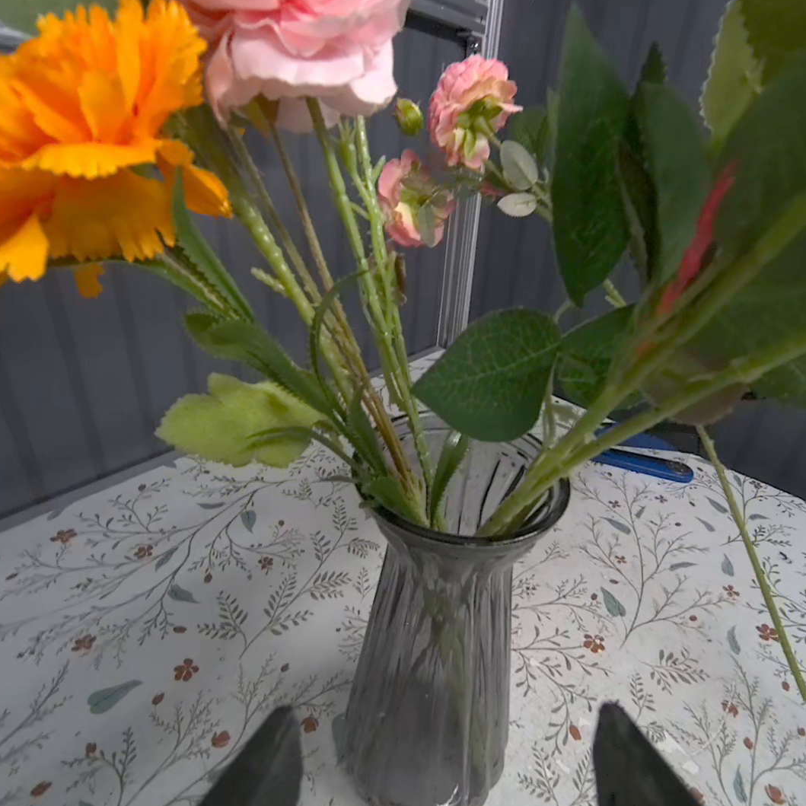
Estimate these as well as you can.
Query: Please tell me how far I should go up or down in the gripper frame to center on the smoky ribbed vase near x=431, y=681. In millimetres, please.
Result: 131 mm down
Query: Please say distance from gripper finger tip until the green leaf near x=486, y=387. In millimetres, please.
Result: roughly 73 mm
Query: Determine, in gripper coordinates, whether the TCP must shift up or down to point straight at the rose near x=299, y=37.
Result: up
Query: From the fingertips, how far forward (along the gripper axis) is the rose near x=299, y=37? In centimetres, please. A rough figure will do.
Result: roughly 10 cm
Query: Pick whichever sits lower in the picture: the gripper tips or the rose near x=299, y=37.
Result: the gripper tips
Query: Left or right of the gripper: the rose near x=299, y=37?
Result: left
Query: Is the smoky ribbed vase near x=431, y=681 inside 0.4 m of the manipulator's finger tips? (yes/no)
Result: yes
